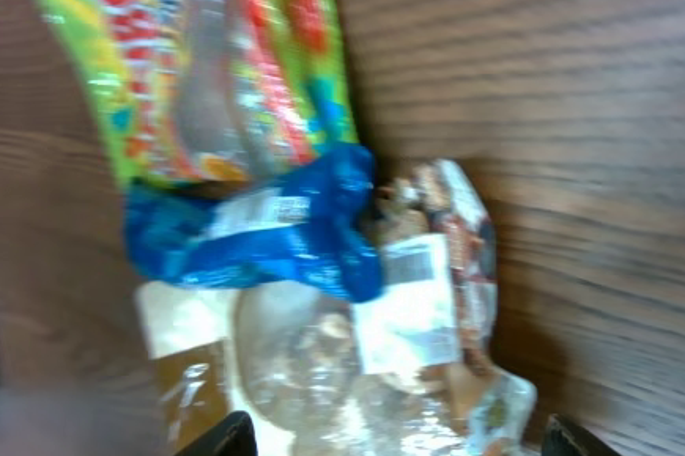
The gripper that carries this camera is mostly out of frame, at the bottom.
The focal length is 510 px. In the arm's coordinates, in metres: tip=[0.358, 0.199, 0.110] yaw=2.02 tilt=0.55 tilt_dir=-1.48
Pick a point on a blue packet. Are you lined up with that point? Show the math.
Blue packet: at (268, 235)
Spot straight below the gripper: (550, 281)
Gap right in the picture ≈ -0.098 m
Gap up in the picture ≈ 0.016 m
Picture right, in the arm's axes = (cos(yaw), sin(yaw)) = (cos(2.02), sin(2.02)) = (-0.434, 0.901)
Picture up, in the arm's axes = (-sin(yaw), cos(yaw)) = (-0.901, -0.434)
Move = gap right · picture right + gap up · picture up = -0.098 · (-0.434, 0.901) + 0.016 · (-0.901, -0.434) = (0.028, -0.095) m
New position = tip + move = (0.358, 0.199) + (0.028, -0.095) = (0.386, 0.104) m
Distance to move = √(0.028² + (-0.095)²) = 0.099 m
Lined up (within 0.02 m)? 0.099 ≥ 0.02, so no
